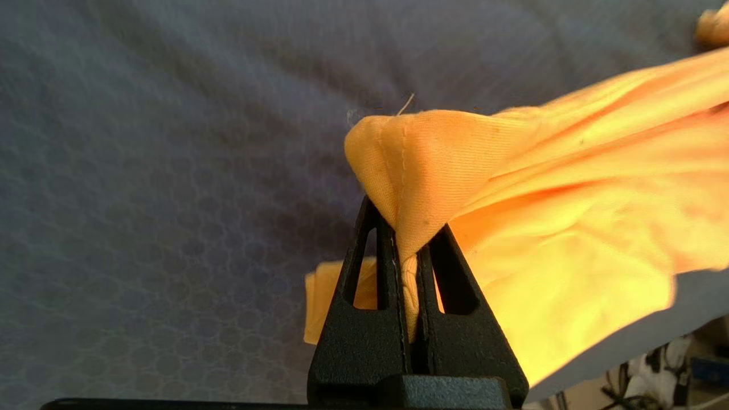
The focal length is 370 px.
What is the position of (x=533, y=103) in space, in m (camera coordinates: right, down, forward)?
(0.099, -0.061, 0.214)

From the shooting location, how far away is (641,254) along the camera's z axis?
209 mm

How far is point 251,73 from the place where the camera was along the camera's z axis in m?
0.14

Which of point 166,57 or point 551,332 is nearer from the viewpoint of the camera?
point 166,57

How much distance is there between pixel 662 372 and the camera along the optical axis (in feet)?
3.50

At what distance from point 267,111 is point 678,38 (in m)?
0.36

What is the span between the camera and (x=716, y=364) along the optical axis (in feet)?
3.54

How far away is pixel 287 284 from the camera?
0.14m

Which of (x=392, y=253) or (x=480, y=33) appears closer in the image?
(x=392, y=253)

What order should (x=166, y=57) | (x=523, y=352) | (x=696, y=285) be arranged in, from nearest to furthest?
1. (x=166, y=57)
2. (x=523, y=352)
3. (x=696, y=285)

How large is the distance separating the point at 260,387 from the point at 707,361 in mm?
1493

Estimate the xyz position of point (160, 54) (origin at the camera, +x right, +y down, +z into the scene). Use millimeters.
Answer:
(-69, -53, 127)

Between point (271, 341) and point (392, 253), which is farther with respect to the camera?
point (271, 341)

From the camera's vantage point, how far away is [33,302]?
0.346 feet

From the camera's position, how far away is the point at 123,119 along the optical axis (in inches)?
4.62

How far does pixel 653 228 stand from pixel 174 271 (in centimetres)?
25.4

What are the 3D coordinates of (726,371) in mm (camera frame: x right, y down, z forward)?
(1046, 470, 1057)

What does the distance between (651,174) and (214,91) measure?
241 mm

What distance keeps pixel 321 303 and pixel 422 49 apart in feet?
0.43

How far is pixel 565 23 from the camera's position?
0.24 meters

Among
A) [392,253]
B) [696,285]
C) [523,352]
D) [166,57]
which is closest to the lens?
[392,253]

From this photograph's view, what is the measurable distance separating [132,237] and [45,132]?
0.04 metres

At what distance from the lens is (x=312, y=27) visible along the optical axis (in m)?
0.16
